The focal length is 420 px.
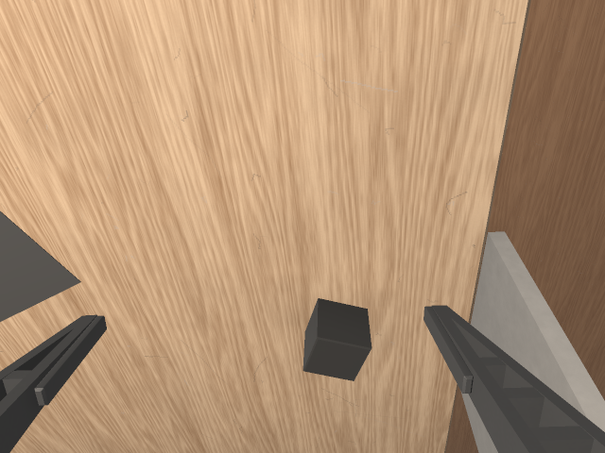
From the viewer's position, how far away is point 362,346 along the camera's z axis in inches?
9.75

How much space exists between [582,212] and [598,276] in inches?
11.60

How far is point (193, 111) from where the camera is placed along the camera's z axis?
204mm

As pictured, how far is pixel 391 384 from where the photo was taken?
1.053ft

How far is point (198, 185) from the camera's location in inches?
8.97

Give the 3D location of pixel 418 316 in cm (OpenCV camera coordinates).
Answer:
(7.6, 5.9, 27.7)

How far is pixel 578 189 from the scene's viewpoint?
1.255 meters

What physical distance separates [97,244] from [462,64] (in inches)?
8.76

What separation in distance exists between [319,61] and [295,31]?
0.016 meters

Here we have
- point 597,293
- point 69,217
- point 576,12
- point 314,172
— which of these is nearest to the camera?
point 314,172

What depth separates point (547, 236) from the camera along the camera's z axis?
1.358 meters

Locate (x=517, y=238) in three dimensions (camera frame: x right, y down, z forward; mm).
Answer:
(698, 38, 1368)

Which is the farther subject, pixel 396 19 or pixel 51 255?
pixel 51 255

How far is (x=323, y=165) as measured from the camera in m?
0.217

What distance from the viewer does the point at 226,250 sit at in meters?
0.253

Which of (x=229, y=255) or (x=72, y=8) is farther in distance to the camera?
(x=229, y=255)

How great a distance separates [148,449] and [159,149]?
1.036ft
